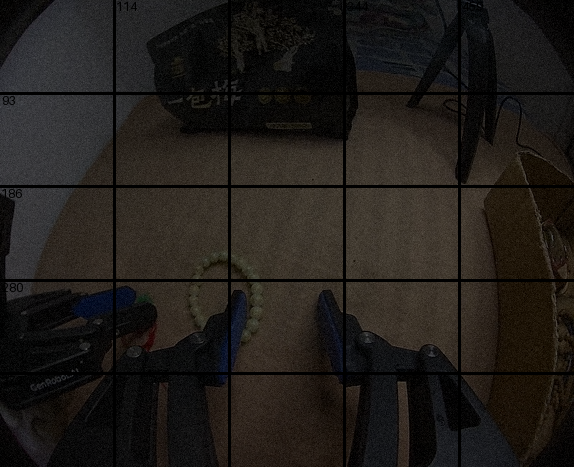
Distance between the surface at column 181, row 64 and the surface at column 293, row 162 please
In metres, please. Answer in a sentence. The surface at column 181, row 64 and the surface at column 293, row 162 are 0.180 m apart.
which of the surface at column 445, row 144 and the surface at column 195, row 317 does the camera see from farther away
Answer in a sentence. Measured from the camera, the farther of the surface at column 445, row 144 and the surface at column 195, row 317 is the surface at column 445, row 144.
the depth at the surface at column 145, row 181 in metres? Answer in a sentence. Relative to the camera, the surface at column 145, row 181 sits at a depth of 0.219 m.
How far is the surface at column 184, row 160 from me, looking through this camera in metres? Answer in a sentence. The camera is separated from the surface at column 184, row 160 by 0.219 m.
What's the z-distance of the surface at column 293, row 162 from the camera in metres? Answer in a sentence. The range from the camera to the surface at column 293, row 162 is 0.181 m.
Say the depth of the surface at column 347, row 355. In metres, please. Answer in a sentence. The depth of the surface at column 347, row 355 is 0.069 m.
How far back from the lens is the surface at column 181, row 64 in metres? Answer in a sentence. The distance from the camera to the surface at column 181, row 64 is 0.170 m.
